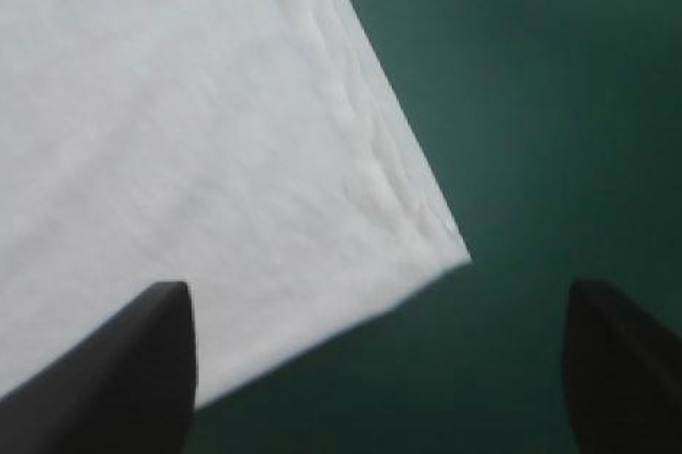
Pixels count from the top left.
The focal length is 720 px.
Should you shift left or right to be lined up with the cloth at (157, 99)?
left

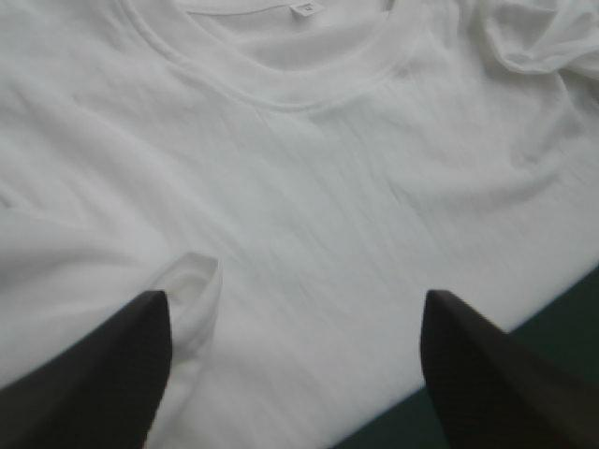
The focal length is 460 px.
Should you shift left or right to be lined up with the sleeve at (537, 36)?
right

